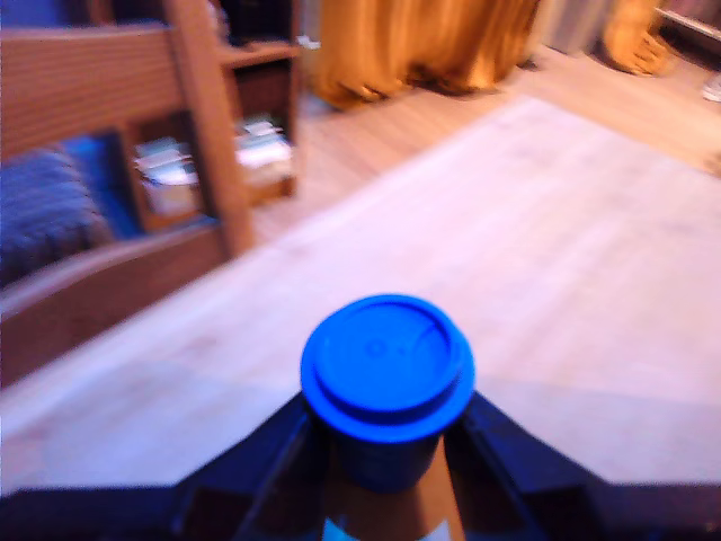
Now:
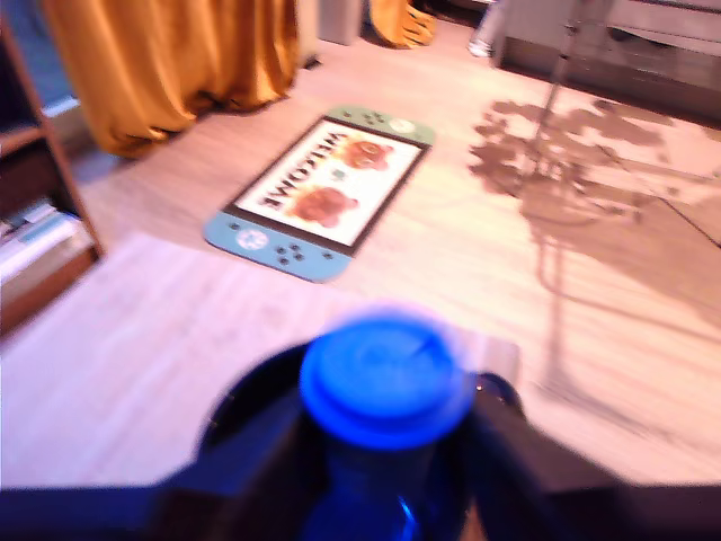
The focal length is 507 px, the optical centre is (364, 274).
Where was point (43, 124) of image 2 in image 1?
[294, 47]
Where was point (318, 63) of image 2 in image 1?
[533, 66]
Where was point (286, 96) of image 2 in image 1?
[494, 89]
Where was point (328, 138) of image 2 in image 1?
hidden
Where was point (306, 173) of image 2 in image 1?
hidden
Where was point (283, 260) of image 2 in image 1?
hidden
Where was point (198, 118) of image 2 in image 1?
[407, 89]
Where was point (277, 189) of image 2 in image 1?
hidden
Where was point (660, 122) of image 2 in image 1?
out of view
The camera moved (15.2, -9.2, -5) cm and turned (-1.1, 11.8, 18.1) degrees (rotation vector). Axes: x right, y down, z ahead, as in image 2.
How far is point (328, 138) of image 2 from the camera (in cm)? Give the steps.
In image 1: hidden, so can't triangulate
Estimated depth ≈ 177.3 cm
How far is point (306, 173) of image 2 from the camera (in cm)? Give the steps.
In image 1: hidden, so can't triangulate
Estimated depth ≈ 162.0 cm
